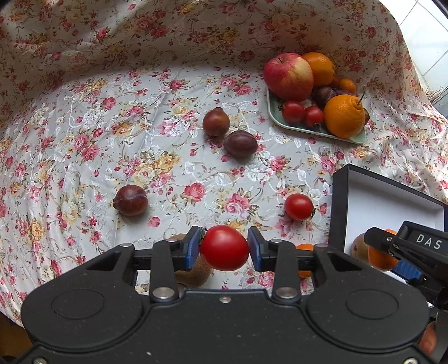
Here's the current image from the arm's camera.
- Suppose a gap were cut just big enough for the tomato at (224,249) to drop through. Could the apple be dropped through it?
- No.
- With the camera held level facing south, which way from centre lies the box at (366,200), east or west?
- West.
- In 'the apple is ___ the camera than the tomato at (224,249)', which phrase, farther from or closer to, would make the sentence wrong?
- Closer to.
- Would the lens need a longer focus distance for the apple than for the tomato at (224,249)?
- Yes.
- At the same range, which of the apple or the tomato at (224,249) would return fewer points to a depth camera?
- The tomato.
